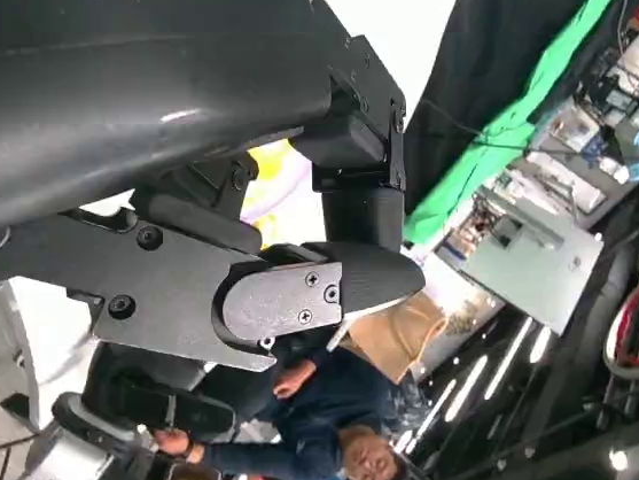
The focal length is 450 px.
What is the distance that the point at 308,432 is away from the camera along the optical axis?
1600mm

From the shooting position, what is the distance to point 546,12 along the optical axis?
2.282 ft

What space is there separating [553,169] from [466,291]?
77.85 inches

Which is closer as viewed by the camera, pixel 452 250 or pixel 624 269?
pixel 624 269

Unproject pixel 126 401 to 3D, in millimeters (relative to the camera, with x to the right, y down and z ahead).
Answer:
(-150, 126, 358)

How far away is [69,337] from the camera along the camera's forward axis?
0.356 meters

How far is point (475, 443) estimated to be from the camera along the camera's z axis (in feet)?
15.746

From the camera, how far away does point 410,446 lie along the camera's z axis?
548.2cm

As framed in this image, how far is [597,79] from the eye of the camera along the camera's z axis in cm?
109.1

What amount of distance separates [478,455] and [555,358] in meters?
1.324

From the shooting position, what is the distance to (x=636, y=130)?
3.618 feet

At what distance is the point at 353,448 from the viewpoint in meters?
1.535

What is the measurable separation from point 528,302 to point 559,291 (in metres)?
0.129

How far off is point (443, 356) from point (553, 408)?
236.0 centimetres

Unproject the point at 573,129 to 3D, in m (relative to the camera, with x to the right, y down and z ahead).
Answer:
(3.178, -1.395, 5.484)

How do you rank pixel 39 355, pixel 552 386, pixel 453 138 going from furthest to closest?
pixel 552 386 > pixel 453 138 > pixel 39 355

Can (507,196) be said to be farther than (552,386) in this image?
No

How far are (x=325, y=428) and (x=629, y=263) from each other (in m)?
4.625

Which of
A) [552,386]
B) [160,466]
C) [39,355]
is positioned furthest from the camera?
[552,386]

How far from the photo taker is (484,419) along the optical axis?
488.8cm

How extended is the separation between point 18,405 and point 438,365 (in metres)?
6.520

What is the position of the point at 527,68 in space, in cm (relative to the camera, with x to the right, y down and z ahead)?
(36.4, -30.2, 77.0)

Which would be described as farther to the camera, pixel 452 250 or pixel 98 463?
pixel 452 250
